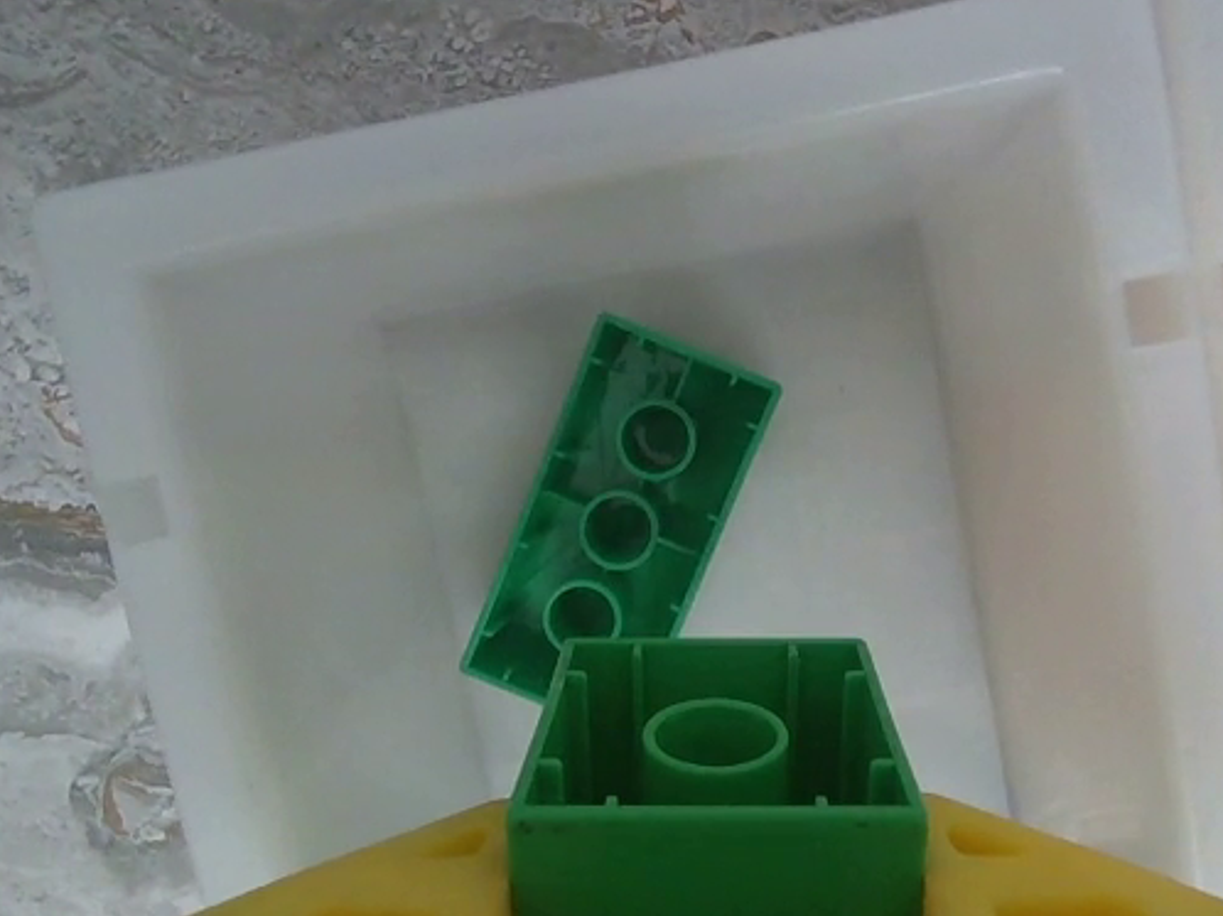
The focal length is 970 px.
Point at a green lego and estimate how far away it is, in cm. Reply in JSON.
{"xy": [715, 823], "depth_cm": 7.2}
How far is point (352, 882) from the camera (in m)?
0.073
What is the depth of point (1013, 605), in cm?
16.4
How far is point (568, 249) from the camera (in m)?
0.135
